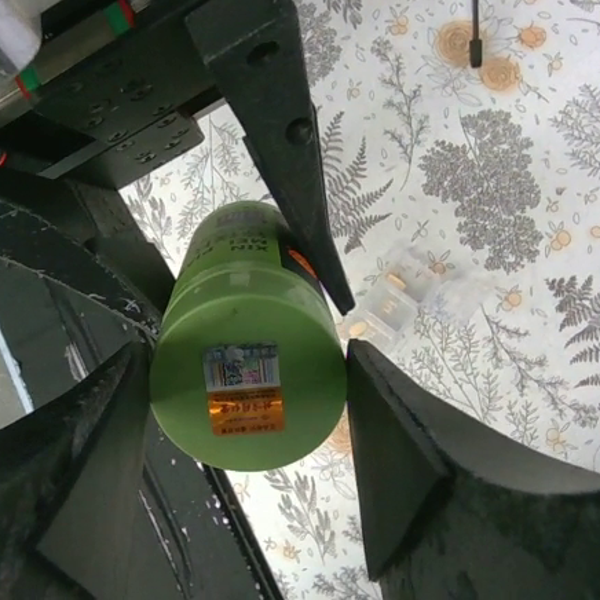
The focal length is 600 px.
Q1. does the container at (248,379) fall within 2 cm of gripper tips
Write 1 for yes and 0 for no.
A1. 1

